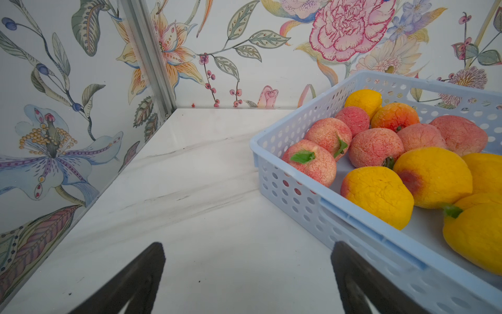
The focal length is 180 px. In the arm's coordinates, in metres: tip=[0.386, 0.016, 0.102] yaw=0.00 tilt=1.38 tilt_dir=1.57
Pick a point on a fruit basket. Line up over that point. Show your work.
Fruit basket: pixel (410, 254)
Going straight down, the gripper lands at: (253, 307)
Error right in the picture ≈ 0.101 m
Error up in the picture ≈ 0.006 m
Picture right, in the arm's axes = (cos(yaw), sin(yaw)) = (cos(0.00), sin(0.00)) = (1.000, 0.000)
Picture up, in the arm's axes = (-sin(yaw), cos(yaw)) = (0.000, 1.000)
Move = error right * picture right + error up * picture up = 0.101 * (1.000, 0.000) + 0.006 * (0.000, 1.000) = (0.101, 0.006) m
Target = tip + move = (0.386, 0.016) + (0.101, 0.006) = (0.487, 0.022) m
Distance to move = sqrt(0.101^2 + 0.006^2) = 0.101 m
Lined up before the move (within 0.02 m)? 0.101 >= 0.02, so no
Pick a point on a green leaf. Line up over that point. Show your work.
Green leaf: pixel (304, 156)
Going straight down, the gripper lands at: (253, 307)
Error right in the picture ≈ 0.063 m
Error up in the picture ≈ 0.112 m
Picture right, in the arm's axes = (cos(yaw), sin(yaw)) = (cos(0.00), sin(0.00)) = (1.000, 0.000)
Picture up, in the arm's axes = (-sin(yaw), cos(yaw)) = (0.000, 1.000)
Move = error right * picture right + error up * picture up = 0.063 * (1.000, 0.000) + 0.112 * (0.000, 1.000) = (0.063, 0.112) m
Target = tip + move = (0.386, 0.016) + (0.063, 0.112) = (0.449, 0.128) m
Distance to move = sqrt(0.063^2 + 0.112^2) = 0.129 m
Lined up before the move (within 0.02 m)? 0.129 >= 0.02, so no
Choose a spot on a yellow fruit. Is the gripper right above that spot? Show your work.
Yellow fruit: pixel (374, 188)
Going straight down, the gripper lands at: (253, 307)
Error right in the picture ≈ 0.121 m
Error up in the picture ≈ 0.070 m
Picture right, in the arm's axes = (cos(yaw), sin(yaw)) = (cos(0.00), sin(0.00)) = (1.000, 0.000)
Picture up, in the arm's axes = (-sin(yaw), cos(yaw)) = (0.000, 1.000)
Move = error right * picture right + error up * picture up = 0.121 * (1.000, 0.000) + 0.070 * (0.000, 1.000) = (0.121, 0.070) m
Target = tip + move = (0.386, 0.016) + (0.121, 0.070) = (0.507, 0.086) m
Distance to move = sqrt(0.121^2 + 0.070^2) = 0.140 m
Lined up (within 0.02 m)? 0.140 >= 0.02, so no
